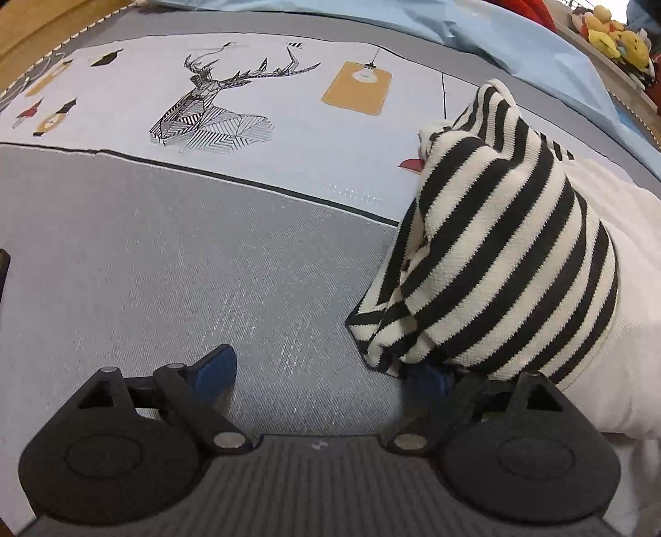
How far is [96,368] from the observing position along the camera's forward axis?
14.5 cm

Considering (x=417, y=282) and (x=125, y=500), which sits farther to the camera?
(x=417, y=282)

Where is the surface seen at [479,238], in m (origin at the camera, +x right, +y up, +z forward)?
(0.061, 0.015, 0.107)

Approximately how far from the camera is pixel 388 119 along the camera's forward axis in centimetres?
26.8

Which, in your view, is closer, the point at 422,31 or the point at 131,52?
the point at 131,52

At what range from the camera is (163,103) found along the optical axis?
0.856ft

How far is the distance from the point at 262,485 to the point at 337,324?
12.8 centimetres

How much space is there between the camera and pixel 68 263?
172 millimetres

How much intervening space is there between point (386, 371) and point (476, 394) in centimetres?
8.2

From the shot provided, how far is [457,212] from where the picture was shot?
0.111 metres

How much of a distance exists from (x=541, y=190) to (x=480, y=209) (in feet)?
0.101

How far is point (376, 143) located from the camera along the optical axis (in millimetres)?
248

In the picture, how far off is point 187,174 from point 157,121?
0.101 meters

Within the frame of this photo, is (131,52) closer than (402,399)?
No

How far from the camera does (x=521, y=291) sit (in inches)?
3.98

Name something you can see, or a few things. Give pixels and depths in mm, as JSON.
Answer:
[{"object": "bedspread", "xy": [186, 268], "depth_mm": 180}, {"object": "deer", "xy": [206, 107], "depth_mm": 258}]

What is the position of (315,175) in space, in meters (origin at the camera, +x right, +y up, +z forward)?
(-0.005, 0.077, 0.223)

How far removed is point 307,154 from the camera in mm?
233
